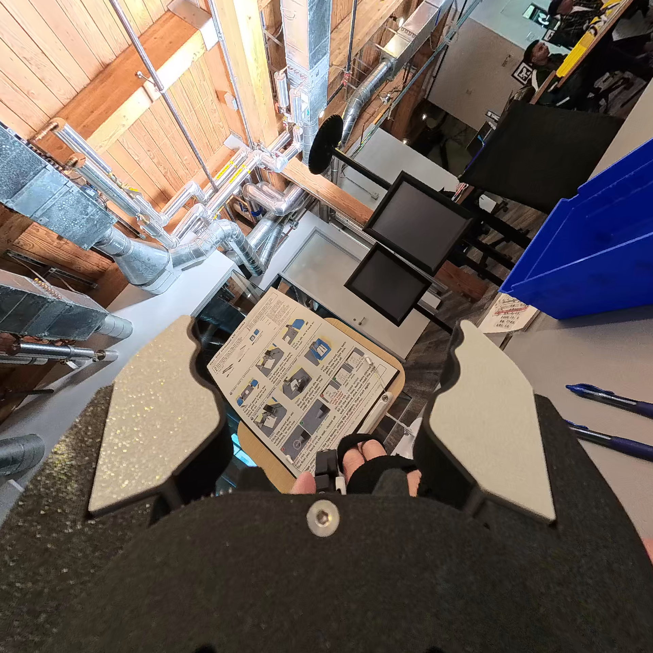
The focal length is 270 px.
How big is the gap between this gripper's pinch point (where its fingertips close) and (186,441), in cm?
9.2

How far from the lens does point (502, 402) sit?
79 millimetres

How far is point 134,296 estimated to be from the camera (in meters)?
2.914

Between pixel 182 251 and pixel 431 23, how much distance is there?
493.8 cm

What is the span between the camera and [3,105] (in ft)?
5.442

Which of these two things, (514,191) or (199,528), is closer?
(199,528)

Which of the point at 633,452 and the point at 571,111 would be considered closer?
the point at 633,452

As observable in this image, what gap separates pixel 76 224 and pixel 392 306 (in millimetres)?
2094

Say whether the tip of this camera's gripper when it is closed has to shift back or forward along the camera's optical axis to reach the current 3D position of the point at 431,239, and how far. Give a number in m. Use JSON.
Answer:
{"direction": "forward", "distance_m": 0.824}

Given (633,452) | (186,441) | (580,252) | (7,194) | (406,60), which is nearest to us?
(186,441)

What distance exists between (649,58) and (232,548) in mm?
5459

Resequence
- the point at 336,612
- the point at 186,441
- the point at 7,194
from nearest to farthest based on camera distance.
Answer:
the point at 336,612
the point at 186,441
the point at 7,194

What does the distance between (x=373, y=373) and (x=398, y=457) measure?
0.340 m

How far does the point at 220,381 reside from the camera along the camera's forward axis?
67.9 centimetres

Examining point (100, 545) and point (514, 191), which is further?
point (514, 191)

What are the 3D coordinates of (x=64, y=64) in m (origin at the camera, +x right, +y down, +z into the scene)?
(-1.694, -1.692, 1.769)

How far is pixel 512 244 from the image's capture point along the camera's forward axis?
3230 mm

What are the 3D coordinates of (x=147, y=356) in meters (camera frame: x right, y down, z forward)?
(-0.061, 0.010, 0.093)

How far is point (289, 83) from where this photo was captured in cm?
265.7

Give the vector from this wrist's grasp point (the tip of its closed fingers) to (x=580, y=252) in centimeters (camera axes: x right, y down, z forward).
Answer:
(43.7, -11.9, 32.6)

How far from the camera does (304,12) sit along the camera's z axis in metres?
2.051

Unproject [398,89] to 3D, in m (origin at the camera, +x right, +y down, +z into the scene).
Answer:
(1.174, -3.848, 4.451)

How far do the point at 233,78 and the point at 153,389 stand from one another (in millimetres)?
3296

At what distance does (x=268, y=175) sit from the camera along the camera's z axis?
3.499 metres

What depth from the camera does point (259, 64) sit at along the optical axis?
7.549 ft

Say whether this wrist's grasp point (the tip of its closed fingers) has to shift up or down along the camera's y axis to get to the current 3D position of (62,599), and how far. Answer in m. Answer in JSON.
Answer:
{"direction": "down", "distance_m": 0.050}

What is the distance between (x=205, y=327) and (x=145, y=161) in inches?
96.22
